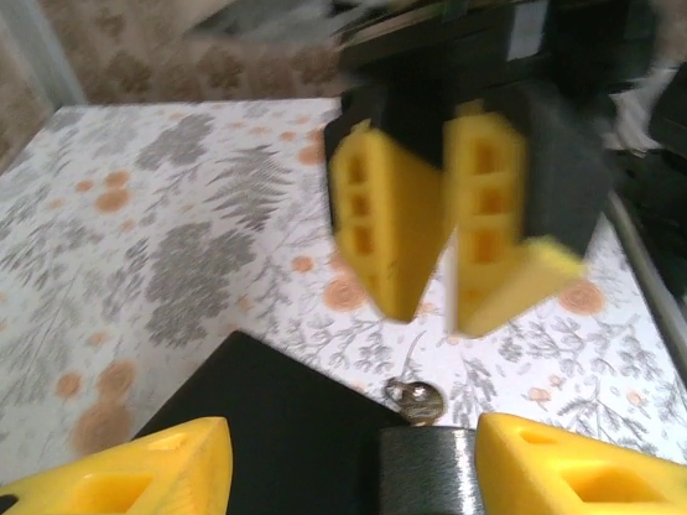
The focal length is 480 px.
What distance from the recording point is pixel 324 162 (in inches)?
6.65

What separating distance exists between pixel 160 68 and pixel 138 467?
0.76 metres

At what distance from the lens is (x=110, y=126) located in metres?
0.66

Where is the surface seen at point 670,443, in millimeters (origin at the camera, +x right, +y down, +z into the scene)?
(222, 127, 323)

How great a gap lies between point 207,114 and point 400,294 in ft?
1.91

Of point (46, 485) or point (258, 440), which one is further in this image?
point (258, 440)

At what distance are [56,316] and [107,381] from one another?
10.0 cm

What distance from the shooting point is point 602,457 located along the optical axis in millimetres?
71

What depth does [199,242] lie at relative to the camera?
0.49m

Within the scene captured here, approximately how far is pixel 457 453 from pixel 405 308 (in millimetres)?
48

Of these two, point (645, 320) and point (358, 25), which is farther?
point (645, 320)

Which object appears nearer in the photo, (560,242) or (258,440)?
(560,242)

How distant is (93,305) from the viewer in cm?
44.6

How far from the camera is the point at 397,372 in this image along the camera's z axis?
0.38 m

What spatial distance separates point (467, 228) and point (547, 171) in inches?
0.99

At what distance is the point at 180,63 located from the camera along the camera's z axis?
2.326ft

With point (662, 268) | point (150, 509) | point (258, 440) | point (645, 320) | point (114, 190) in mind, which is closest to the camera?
point (150, 509)

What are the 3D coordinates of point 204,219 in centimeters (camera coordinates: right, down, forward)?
(-14.8, -4.0, 51.6)

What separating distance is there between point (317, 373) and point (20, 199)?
544mm

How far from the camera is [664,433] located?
1.077 feet

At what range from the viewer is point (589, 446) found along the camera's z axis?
0.07 metres

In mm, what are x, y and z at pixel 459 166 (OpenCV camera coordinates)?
(31, -24, 128)

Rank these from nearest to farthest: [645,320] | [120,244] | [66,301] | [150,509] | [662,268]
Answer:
1. [150,509]
2. [645,320]
3. [662,268]
4. [66,301]
5. [120,244]
